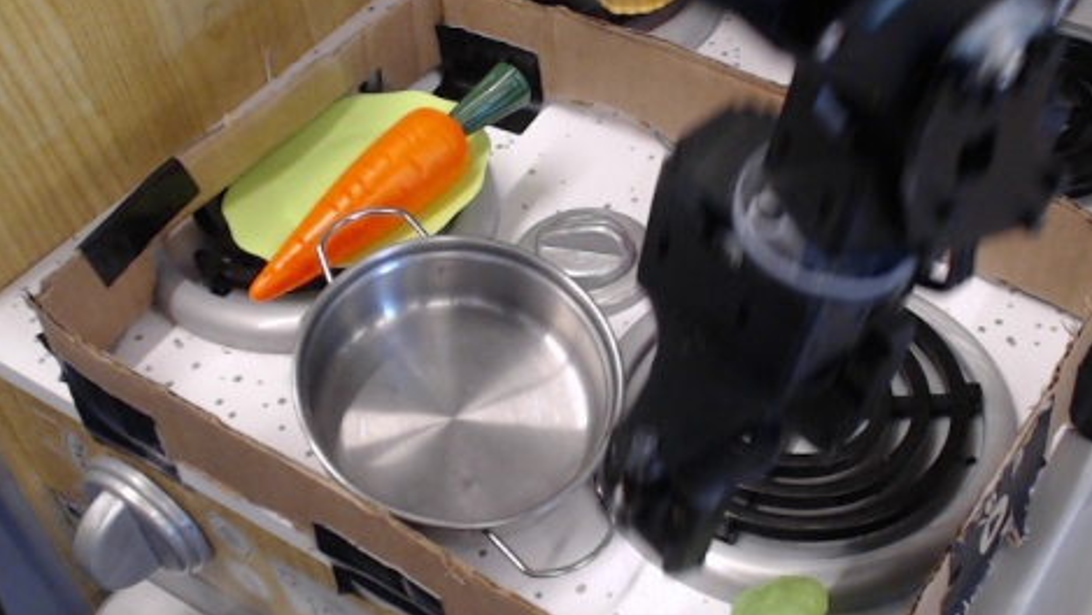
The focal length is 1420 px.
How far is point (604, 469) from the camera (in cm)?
32.8
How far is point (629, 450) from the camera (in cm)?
29.8
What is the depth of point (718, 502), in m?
0.314
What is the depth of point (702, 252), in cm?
30.1
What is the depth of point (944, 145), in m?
0.236
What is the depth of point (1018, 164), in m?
0.253
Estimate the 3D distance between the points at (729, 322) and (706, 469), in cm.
3.6
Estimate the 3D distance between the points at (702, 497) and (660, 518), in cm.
1.4
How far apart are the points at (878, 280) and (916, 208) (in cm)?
3.0
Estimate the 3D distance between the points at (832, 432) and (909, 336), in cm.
4.0
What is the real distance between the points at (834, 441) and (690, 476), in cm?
7.5
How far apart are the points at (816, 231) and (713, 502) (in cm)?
7.3
